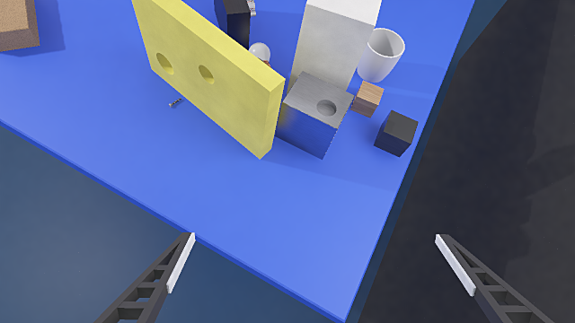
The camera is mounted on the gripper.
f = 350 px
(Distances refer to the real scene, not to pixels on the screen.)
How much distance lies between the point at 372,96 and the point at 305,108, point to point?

Approx. 13 centimetres

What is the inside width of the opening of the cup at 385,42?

Approx. 5 centimetres

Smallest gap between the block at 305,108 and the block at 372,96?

Approx. 4 centimetres

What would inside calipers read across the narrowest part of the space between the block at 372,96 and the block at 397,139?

Approx. 2 centimetres

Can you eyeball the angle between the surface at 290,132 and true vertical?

Approx. 0°

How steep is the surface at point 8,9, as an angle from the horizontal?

Approx. 0°

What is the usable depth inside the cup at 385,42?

Approx. 5 centimetres

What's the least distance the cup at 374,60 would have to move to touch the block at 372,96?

Approx. 3 centimetres

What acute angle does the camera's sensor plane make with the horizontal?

Approx. 28°

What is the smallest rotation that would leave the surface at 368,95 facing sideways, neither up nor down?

Approx. 88°

